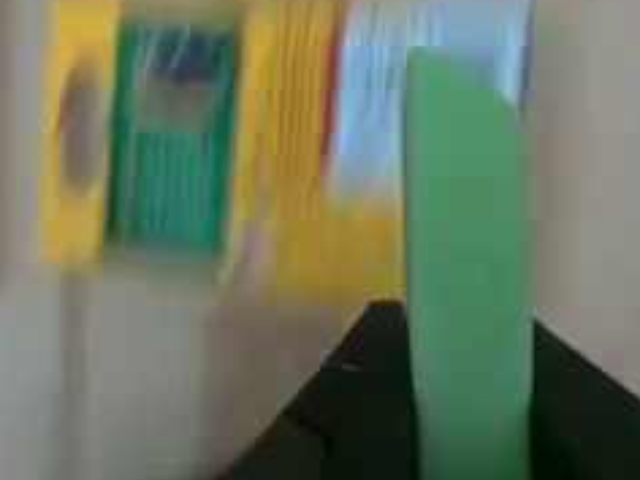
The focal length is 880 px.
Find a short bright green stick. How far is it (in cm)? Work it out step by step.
Position in the image: (467, 351)
Edges: (411, 363), (533, 360)
Span in pixels = √((533 - 411)² + (363 - 360)²) = 122 px
Physical span ≈ 1.1 cm
Distance = focal length × physical span / span in pixels = 880 × 1.1 / 122 = 7.9 cm
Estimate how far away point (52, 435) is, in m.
0.242
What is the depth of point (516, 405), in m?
0.079
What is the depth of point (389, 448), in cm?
6.9
